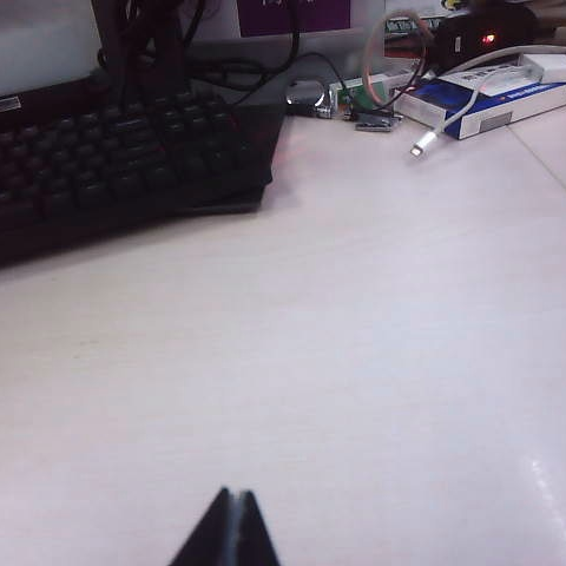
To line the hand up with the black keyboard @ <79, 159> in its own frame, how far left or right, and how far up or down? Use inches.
6.0 in to the left, then 1.4 in down.
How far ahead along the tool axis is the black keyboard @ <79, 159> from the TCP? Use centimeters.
About 33.6 cm.
